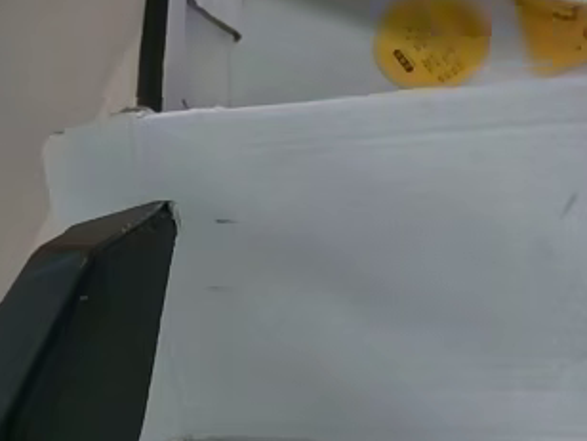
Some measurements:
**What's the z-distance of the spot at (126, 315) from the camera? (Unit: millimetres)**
84 millimetres.

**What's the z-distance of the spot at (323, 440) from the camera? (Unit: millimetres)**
244 millimetres.

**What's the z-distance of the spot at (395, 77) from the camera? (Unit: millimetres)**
282 millimetres.

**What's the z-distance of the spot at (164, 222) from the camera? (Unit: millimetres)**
99 millimetres.

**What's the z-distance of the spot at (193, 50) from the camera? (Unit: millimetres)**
292 millimetres.

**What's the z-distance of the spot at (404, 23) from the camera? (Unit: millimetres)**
286 millimetres.

